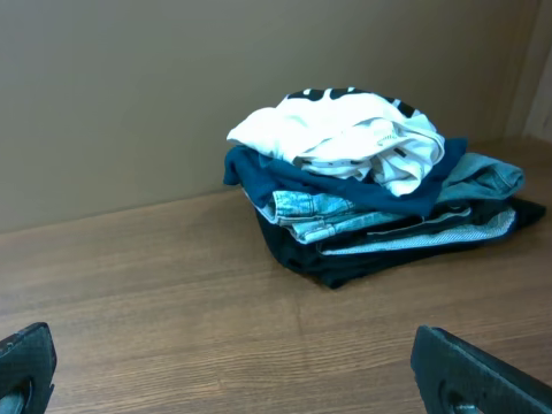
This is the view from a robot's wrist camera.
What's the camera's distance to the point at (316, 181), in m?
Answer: approx. 0.410 m
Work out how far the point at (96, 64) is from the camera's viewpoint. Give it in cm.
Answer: approx. 49.7 cm
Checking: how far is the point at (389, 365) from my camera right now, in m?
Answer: approx. 0.304 m
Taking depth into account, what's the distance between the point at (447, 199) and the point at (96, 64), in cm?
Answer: approx. 48.1 cm
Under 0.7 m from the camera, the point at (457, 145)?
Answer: yes
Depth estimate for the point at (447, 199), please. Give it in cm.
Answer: approx. 41.5 cm
